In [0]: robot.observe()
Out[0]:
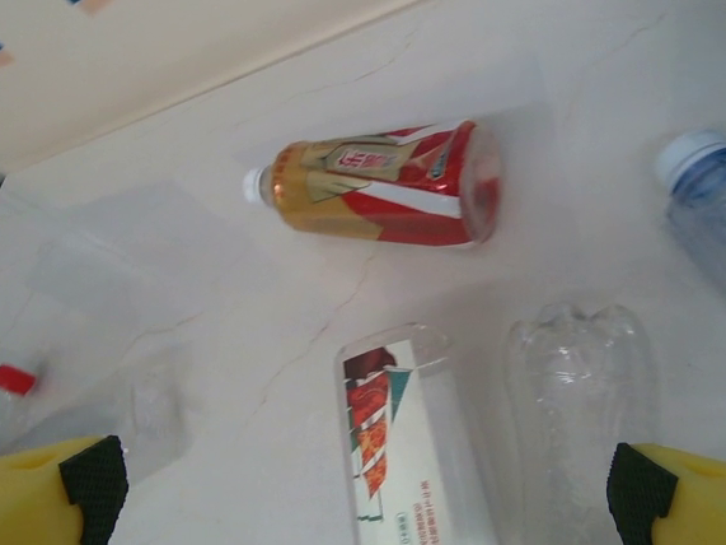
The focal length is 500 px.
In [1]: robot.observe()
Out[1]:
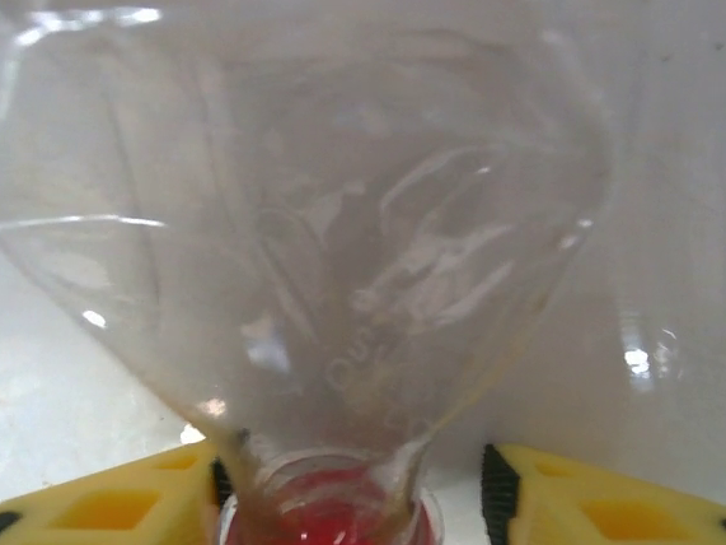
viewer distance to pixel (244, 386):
0.09 metres
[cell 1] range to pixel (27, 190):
0.09 metres
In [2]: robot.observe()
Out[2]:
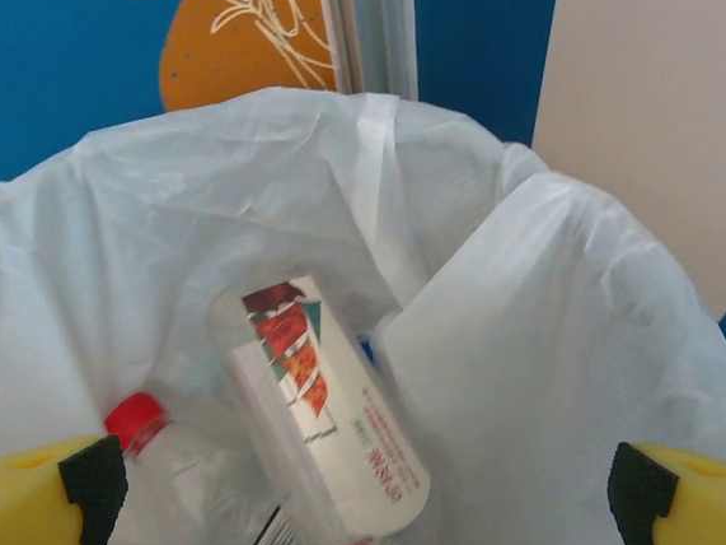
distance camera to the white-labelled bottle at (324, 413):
0.20 metres
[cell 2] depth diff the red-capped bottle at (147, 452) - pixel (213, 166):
0.03 metres
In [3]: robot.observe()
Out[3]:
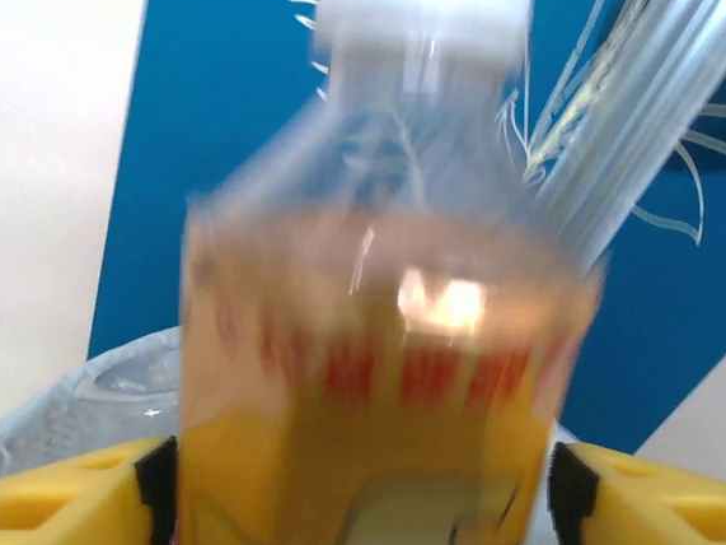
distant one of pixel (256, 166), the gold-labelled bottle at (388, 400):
pixel (256, 166)
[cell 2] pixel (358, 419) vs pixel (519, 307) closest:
pixel (519, 307)
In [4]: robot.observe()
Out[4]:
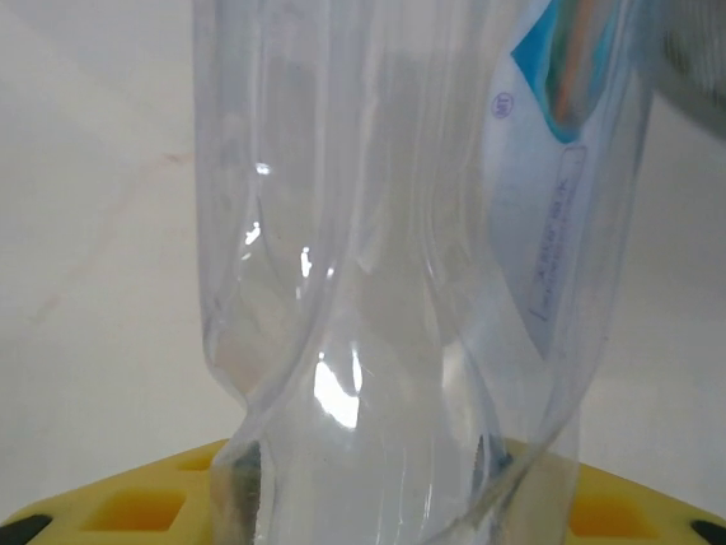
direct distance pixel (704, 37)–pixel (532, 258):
0.09 metres
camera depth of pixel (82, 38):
0.28 metres
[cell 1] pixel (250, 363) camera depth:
0.09 metres
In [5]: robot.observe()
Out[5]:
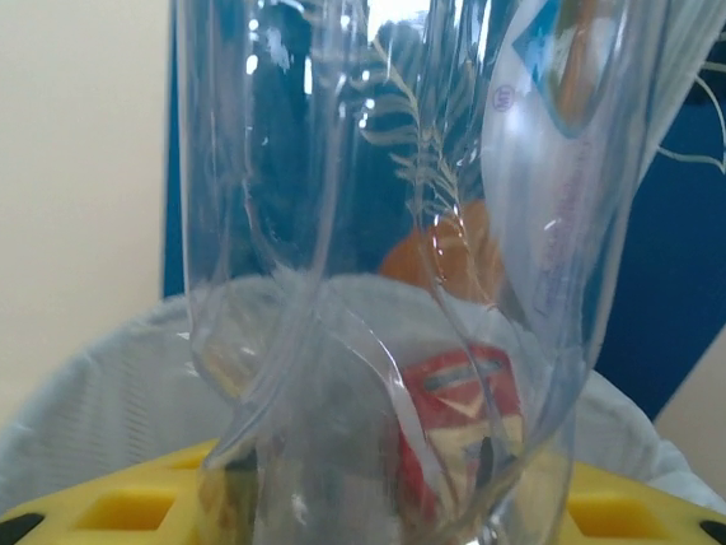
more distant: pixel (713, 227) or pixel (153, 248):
pixel (153, 248)
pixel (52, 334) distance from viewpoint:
0.33 metres
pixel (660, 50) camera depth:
0.29 metres
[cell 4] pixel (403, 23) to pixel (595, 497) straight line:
0.23 metres
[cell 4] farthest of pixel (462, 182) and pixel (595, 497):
pixel (462, 182)
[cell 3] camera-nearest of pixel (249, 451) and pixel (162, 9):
pixel (249, 451)
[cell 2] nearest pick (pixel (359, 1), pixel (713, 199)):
pixel (713, 199)
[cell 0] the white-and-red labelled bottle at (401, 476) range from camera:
0.20 metres
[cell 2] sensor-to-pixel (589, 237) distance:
0.14 metres
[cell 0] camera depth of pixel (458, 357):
0.29 metres
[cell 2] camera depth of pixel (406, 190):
0.19 metres
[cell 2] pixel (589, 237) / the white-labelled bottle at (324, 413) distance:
0.12 metres
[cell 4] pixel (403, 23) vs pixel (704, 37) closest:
pixel (704, 37)
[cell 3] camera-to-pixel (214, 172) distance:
0.26 metres
